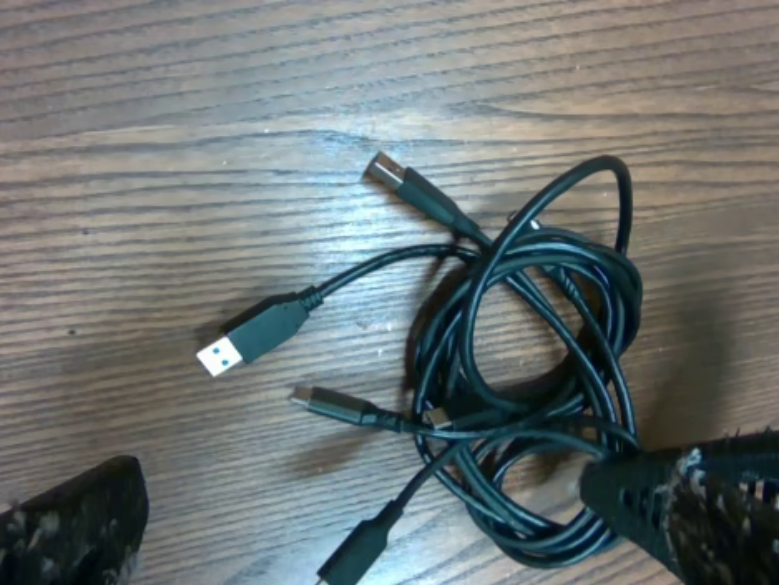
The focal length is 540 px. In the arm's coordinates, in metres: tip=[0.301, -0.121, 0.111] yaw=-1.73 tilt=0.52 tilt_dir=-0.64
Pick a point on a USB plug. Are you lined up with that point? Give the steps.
USB plug: at (228, 353)
Where the gripper would land: (334, 383)
Offset right in the image ≈ -0.040 m
Offset up in the image ≈ 0.013 m
Image right, in the arm's axes = (cos(yaw), sin(yaw)) = (cos(-1.73), sin(-1.73)) = (-0.159, -0.987)
Image up, in the arm's axes = (-sin(yaw), cos(yaw)) = (0.987, -0.159)
Move = offset right × image right + offset up × image up = -0.040 × (-0.159, -0.987) + 0.013 × (0.987, -0.159) = (0.019, 0.037) m
Target = tip + move = (0.301, -0.121) + (0.019, 0.037) = (0.320, -0.084) m
Length of the move = √(0.019² + 0.037²) = 0.042 m
Lined up (within 0.02 m)? 0.042 ≥ 0.02, so no
